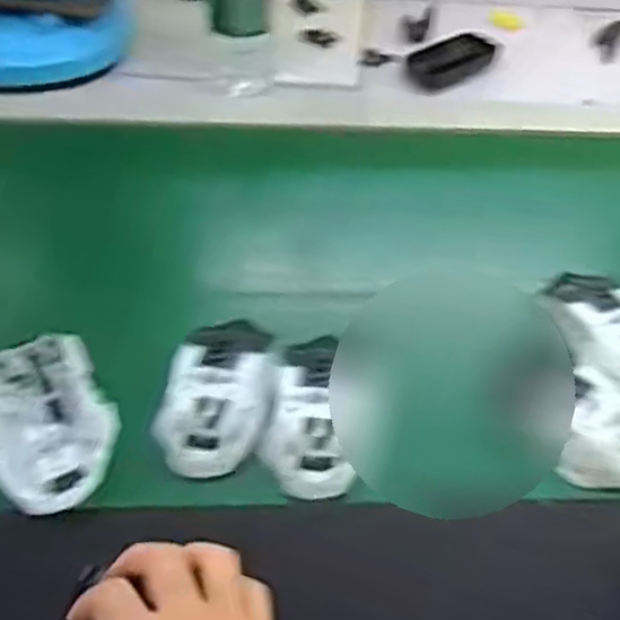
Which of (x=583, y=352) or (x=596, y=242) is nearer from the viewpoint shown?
(x=583, y=352)

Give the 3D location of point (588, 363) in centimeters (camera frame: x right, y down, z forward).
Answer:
(20.2, 3.8, 58.8)

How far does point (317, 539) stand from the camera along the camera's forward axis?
0.54 meters

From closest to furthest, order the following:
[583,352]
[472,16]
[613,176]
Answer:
[583,352], [613,176], [472,16]

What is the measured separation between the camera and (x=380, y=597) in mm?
533

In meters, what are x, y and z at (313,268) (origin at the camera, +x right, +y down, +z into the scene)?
(0.004, -0.035, 0.670)

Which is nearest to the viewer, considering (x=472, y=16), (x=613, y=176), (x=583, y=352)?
(x=583, y=352)

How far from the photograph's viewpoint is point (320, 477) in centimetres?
51.9

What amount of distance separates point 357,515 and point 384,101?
0.43 metres

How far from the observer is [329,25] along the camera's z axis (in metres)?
0.93

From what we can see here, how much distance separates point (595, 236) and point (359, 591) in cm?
41.6

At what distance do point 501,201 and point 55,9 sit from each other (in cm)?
50.2

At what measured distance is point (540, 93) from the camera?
83.5 centimetres

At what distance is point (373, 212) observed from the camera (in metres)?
0.69

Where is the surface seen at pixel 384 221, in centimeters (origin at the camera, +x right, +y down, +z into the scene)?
(6.4, -7.6, 69.8)

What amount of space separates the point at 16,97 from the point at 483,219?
0.44 metres

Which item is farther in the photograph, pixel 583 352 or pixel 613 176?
pixel 613 176

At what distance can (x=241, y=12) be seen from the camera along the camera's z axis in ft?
2.54

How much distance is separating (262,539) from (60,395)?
15.8cm

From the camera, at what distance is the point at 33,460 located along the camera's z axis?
52.0cm

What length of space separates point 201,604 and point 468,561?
0.18m

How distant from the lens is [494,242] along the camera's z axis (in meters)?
0.75

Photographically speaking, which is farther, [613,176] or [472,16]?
[472,16]
